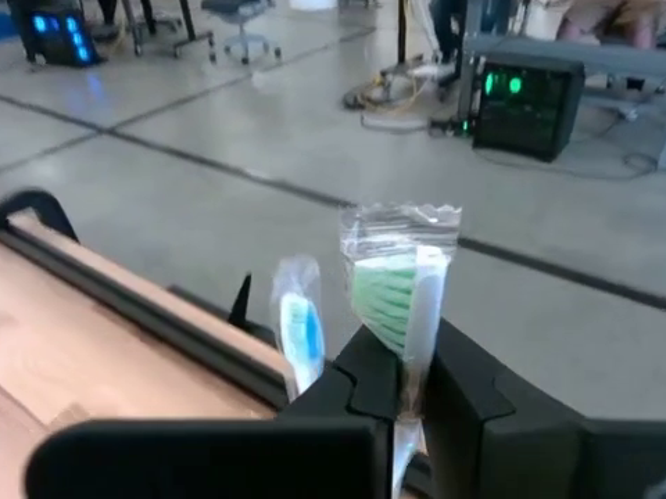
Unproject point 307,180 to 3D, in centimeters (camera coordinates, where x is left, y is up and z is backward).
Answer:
(13.0, 35.9, -237.4)

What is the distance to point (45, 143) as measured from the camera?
2910 mm

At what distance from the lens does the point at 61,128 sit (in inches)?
122.72

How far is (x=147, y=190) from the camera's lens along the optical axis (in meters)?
2.36

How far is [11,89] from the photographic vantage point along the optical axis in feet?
12.47

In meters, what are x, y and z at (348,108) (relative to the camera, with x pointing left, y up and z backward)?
(-0.118, 0.997, -3.192)

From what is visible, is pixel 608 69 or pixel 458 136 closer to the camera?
pixel 608 69

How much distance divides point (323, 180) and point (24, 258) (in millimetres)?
1918

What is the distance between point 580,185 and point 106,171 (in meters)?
2.53

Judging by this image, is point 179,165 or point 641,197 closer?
point 641,197

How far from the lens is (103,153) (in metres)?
2.76

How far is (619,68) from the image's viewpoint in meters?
2.25

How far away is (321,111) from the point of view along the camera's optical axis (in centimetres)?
316.1

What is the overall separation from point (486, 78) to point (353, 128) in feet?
2.85

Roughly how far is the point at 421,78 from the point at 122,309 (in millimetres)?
3306

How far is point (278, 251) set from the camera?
1887 millimetres

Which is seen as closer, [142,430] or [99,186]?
[142,430]
